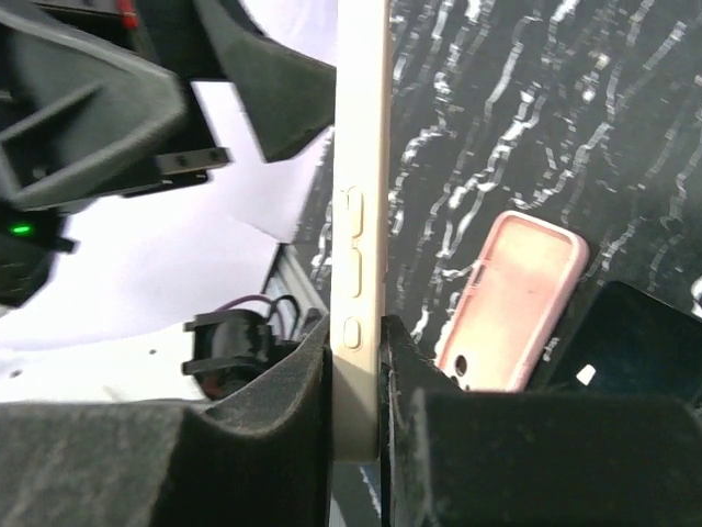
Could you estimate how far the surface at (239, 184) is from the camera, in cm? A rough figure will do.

Its depth is about 71 centimeters.

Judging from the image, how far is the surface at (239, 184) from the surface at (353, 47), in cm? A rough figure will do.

Approximately 63 centimeters.

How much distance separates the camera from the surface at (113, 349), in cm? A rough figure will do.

The depth is 46 centimeters.

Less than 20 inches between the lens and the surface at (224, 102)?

No

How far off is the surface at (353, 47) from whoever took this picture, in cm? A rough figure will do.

Roughly 11 centimeters from the viewpoint.

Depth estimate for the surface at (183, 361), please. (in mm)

The camera is 451 millimeters from the surface at (183, 361).

